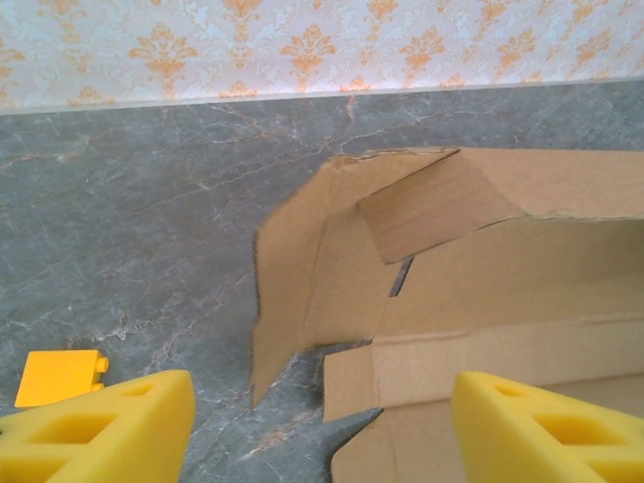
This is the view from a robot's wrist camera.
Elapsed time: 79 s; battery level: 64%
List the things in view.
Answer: An open cardboard box, a small yellow-orange block, two yellow gripper fingers, a grey marbled surface and a patterned wall.
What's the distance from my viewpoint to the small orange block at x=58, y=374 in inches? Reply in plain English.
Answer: The camera is 9.2 in from the small orange block at x=58, y=374.
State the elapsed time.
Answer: 79 s
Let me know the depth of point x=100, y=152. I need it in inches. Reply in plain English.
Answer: 13.3 in, roughly.
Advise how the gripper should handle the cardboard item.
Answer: Grip a flap or edge gently so that the thin cardboard doesn't bend or tear.
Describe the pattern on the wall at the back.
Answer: Orange floral damask motifs
